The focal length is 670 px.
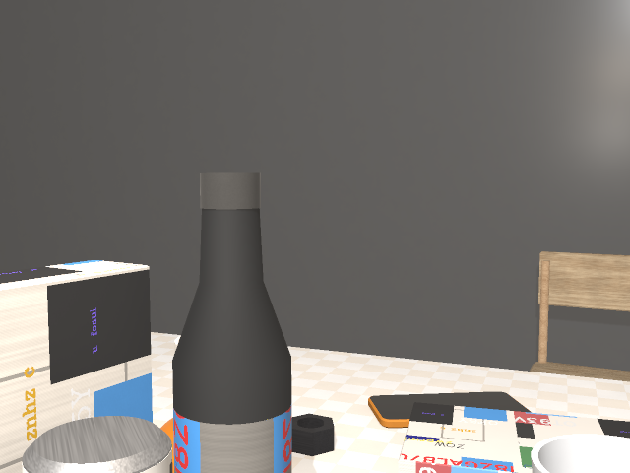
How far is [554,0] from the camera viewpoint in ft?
7.943

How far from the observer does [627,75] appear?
7.700 feet

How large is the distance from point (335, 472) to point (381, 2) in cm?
244.6

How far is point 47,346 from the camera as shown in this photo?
26.2 cm

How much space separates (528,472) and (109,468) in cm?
33.0

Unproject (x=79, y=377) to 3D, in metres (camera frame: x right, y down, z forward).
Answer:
(-0.099, 0.059, 0.276)

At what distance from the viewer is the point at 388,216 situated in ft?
8.998

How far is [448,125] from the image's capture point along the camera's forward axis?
2.612m

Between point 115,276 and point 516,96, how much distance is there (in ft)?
7.944

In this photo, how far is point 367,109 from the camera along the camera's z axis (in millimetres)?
2741

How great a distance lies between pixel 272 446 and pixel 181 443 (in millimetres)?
44

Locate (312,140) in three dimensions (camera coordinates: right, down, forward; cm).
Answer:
(-1.1, -41.1, 285.4)

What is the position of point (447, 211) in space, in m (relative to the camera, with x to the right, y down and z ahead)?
(0.518, -0.099, 2.641)

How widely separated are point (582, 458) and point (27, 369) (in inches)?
10.01

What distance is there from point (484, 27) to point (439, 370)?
79.81 inches

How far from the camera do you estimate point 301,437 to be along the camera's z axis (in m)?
0.550

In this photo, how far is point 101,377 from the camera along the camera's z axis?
0.286m

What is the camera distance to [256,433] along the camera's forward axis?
31.1 centimetres
